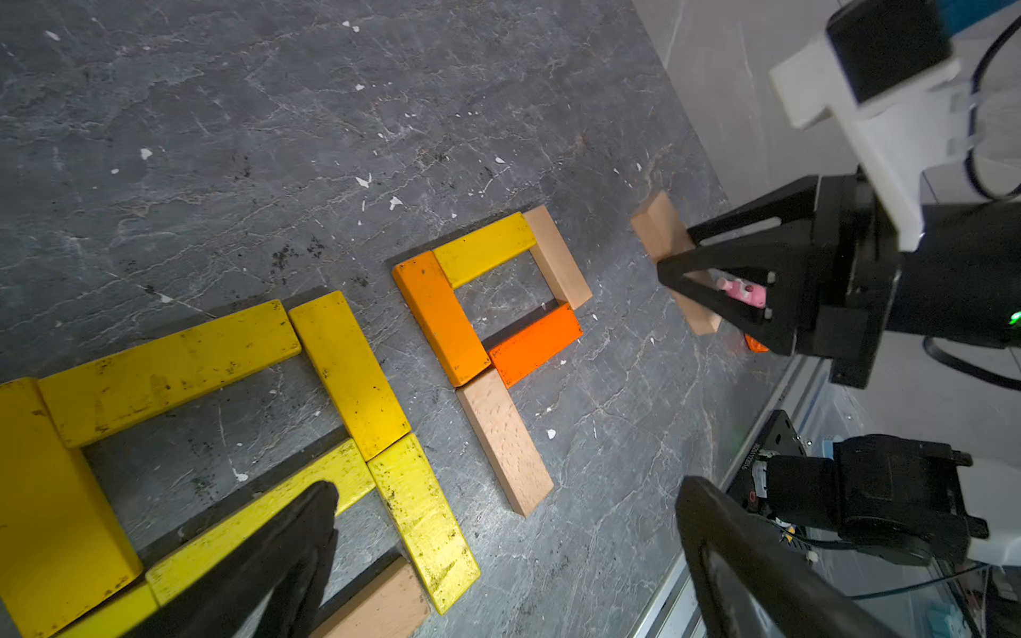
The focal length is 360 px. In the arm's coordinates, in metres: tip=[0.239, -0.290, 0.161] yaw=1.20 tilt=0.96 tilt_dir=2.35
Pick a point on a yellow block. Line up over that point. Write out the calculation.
Yellow block: pixel (104, 395)
Going straight down, the gripper lands at: (392, 480)
Error right in the picture: about -0.126 m
Error up in the picture: about 0.035 m
Picture right, in the arm's axes = (cos(yaw), sin(yaw)) = (cos(1.20), sin(1.20)) = (0.362, 0.932)
Picture up, in the arm's axes = (-sin(yaw), cos(yaw)) = (-0.932, 0.362)
Move = error right * picture right + error up * picture up = -0.126 * (0.362, 0.932) + 0.035 * (-0.932, 0.362) = (-0.078, -0.105) m
Target = tip + move = (0.239, -0.290) + (-0.078, -0.105) = (0.161, -0.395) m
Length of the move = sqrt((-0.078)^2 + (-0.105)^2) = 0.131 m
Lined up before moving (within 0.02 m)? 0.131 >= 0.02, so no
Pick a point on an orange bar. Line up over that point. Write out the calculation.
Orange bar: pixel (533, 346)
Going straight down, the gripper lands at: (392, 480)
Error right in the picture: about 0.096 m
Error up in the picture: about 0.084 m
Picture right, in the arm's axes = (cos(yaw), sin(yaw)) = (cos(1.20), sin(1.20)) = (0.362, 0.932)
Picture up, in the arm's axes = (-sin(yaw), cos(yaw)) = (-0.932, 0.362)
Move = error right * picture right + error up * picture up = 0.096 * (0.362, 0.932) + 0.084 * (-0.932, 0.362) = (-0.044, 0.120) m
Target = tip + move = (0.239, -0.290) + (-0.044, 0.120) = (0.195, -0.170) m
Length of the move = sqrt((-0.044)^2 + 0.120^2) = 0.128 m
Lined up before moving (within 0.02 m)? 0.128 >= 0.02, so no
